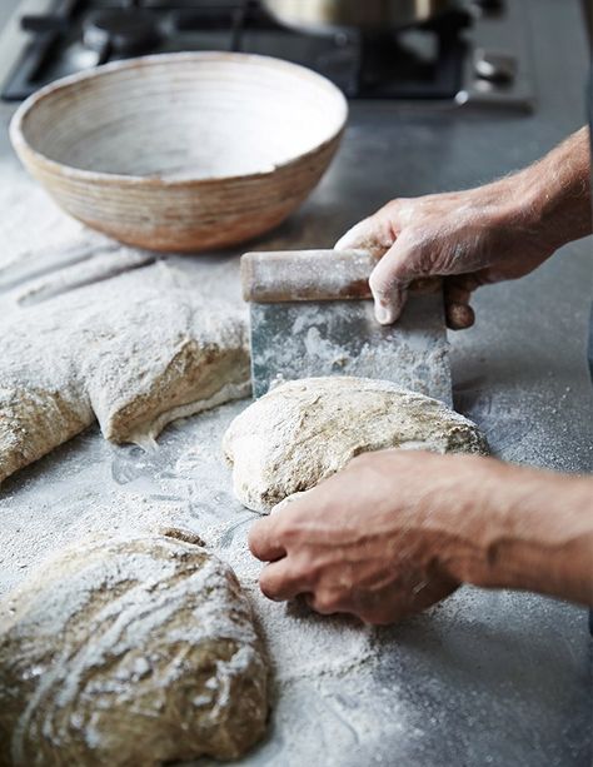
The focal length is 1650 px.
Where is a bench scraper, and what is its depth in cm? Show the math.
Pixel: (339, 323)
Edges: (244, 295), (447, 355)
Size in the image = √((447 − 244)² + (355 − 295)²) = 212 px
Actual size ≈ 15.9 cm
Distance = focal length × actual size ÷ size in the image = 1650 × 15.9 ÷ 212 = 123.8 cm
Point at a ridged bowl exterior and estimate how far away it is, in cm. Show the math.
Pixel: (153, 188)
Edges: (18, 153), (340, 138)
Size in the image = √((340 − 18)² + (153 − 138)²) = 322 px
Actual size ≈ 27.6 cm
Distance = focal length × actual size ÷ size in the image = 1650 × 27.6 ÷ 322 = 141.4 cm
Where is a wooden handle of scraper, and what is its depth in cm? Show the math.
Pixel: (312, 275)
Edges: (242, 275), (439, 280)
Size in the image = √((439 − 242)² + (280 − 275)²) = 197 px
Actual size ≈ 14.9 cm
Distance = focal length × actual size ÷ size in the image = 1650 × 14.9 ÷ 197 = 124.8 cm
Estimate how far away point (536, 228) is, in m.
1.262
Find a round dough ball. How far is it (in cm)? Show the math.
Pixel: (333, 434)
Edges: (225, 452), (471, 422)
Size in the image = √((471 − 225)² + (452 − 422)²) = 248 px
Actual size ≈ 17.2 cm
Distance = focal length × actual size ÷ size in the image = 1650 × 17.2 ÷ 248 = 114.4 cm
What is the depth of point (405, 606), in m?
1.028
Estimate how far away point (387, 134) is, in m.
1.638
